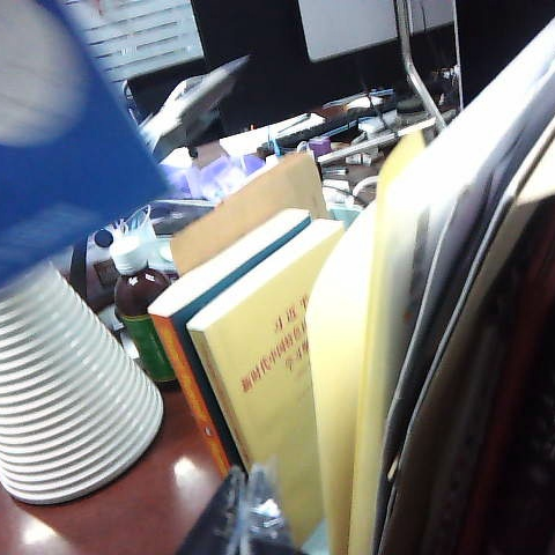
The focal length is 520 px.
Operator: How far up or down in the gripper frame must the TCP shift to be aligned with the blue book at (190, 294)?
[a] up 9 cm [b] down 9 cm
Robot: [b]
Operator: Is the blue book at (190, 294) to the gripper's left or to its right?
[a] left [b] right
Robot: [a]
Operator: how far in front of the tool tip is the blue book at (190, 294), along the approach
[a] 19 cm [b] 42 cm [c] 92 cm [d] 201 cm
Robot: [a]
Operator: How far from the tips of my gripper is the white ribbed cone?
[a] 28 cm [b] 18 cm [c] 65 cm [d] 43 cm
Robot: [d]
